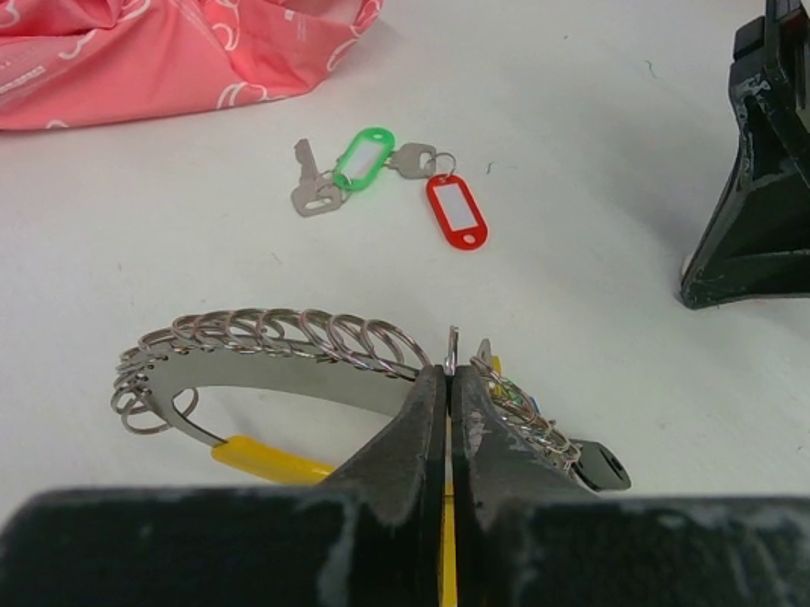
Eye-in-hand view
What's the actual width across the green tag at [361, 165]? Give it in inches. Close to 0.8 in.
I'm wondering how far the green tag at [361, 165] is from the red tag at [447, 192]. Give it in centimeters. Close to 4.8 cm.
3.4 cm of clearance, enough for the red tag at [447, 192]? yes
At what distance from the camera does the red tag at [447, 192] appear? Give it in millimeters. Estimated at 304 mm.
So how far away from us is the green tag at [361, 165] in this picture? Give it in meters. Depth: 0.311 m.
